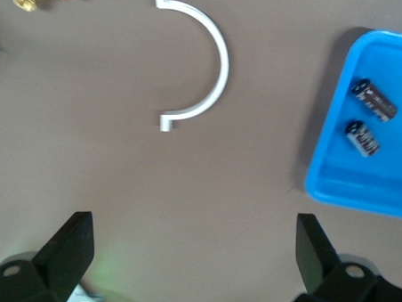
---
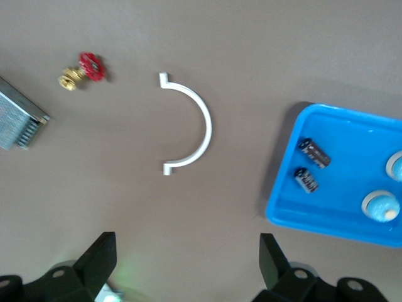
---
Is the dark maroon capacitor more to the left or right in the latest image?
right

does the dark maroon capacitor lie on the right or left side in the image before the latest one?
right

